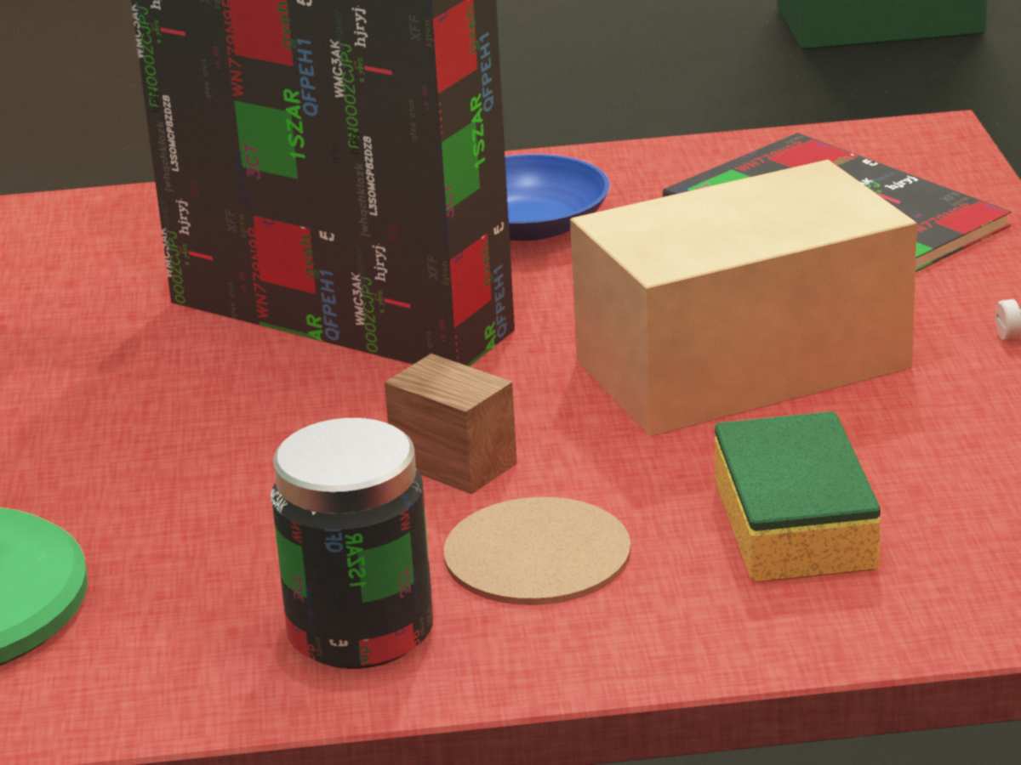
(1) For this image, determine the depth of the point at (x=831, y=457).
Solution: approximately 1.22 metres
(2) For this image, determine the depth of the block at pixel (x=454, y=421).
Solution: approximately 1.26 metres
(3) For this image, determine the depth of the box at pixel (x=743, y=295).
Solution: approximately 1.30 metres
